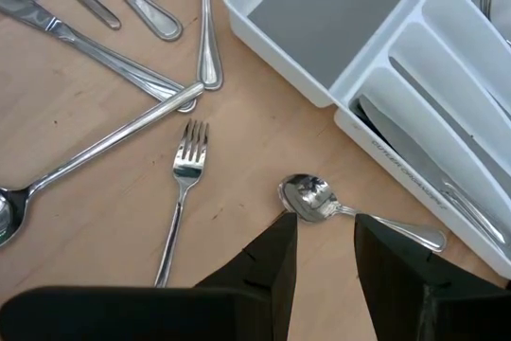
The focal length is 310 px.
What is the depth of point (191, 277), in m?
0.231
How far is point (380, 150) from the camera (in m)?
0.254
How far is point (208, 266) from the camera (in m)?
0.235
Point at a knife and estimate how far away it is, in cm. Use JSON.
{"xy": [490, 226], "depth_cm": 30.9}
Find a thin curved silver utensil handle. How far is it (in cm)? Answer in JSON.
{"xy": [185, 95], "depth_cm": 24.0}
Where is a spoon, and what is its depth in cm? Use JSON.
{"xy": [306, 193], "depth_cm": 24.2}
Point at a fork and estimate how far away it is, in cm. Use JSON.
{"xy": [187, 169], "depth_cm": 23.1}
